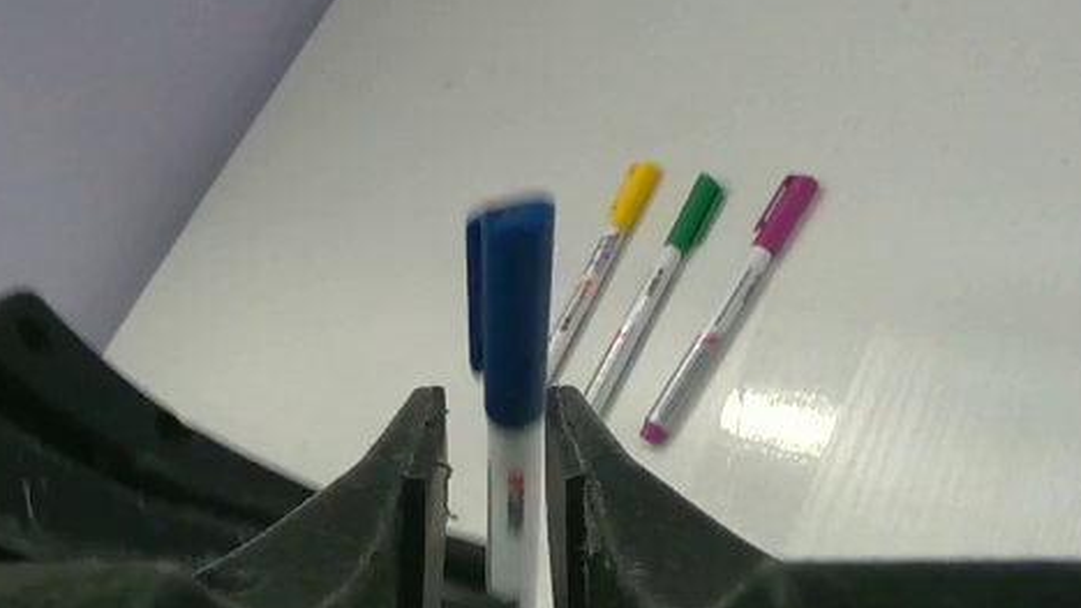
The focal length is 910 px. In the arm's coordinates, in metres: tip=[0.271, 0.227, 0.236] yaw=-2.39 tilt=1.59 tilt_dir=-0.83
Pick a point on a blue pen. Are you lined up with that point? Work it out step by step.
Blue pen: at (511, 461)
Spot straight below the gripper: (504, 411)
Offset right in the picture ≈ -0.006 m
Offset up in the picture ≈ -0.002 m
Picture right, in the arm's axes = (cos(yaw), sin(yaw)) = (cos(-2.39), sin(-2.39)) = (-0.731, -0.683)
Picture up, in the arm's axes = (-sin(yaw), cos(yaw)) = (0.683, -0.731)
Move = offset right × picture right + offset up × picture up = -0.006 × (-0.731, -0.683) + (-0.002) × (0.683, -0.731) = (0.003, 0.006) m
Goal = tip + move = (0.271, 0.227) + (0.003, 0.006) = (0.274, 0.233) m
Length of the move = √(0.003² + 0.006²) = 0.007 m
Lined up (within 0.02 m)? 0.007 < 0.02, so yes
